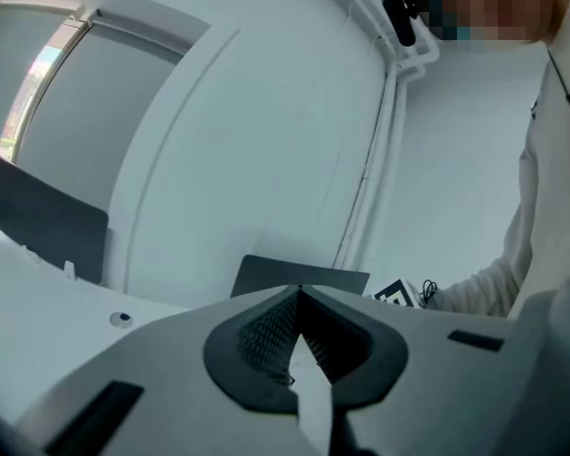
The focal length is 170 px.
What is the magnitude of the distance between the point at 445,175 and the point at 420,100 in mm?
757

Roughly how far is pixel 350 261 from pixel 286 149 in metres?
0.736

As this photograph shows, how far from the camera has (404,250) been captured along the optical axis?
0.906m

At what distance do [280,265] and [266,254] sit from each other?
0.485 ft

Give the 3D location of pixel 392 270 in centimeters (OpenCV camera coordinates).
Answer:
(67.1, 28.6, 94.1)

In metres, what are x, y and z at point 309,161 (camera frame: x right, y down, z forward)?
(0.121, -0.326, 0.768)

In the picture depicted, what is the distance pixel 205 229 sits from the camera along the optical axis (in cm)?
60.3

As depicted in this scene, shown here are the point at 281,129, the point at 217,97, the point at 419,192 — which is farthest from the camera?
the point at 419,192

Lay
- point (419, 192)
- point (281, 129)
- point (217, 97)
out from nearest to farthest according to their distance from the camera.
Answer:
point (217, 97) → point (281, 129) → point (419, 192)

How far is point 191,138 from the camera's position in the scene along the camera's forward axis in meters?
0.498

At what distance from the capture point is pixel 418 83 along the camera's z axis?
2.888ft

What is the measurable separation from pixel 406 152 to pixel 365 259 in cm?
85.0

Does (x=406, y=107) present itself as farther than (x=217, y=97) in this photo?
Yes

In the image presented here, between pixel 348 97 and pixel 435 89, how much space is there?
879 mm

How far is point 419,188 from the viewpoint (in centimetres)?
87.9

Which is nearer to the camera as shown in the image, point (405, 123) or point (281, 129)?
point (281, 129)

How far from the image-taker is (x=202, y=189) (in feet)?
1.853

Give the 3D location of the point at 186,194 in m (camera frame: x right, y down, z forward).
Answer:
(-0.349, -0.109, 0.542)

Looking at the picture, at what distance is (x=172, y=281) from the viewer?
0.579 m

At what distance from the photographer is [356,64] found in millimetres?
788

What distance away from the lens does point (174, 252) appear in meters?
0.564

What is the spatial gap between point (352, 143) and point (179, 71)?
95.5cm

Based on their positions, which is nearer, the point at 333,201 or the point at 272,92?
the point at 272,92
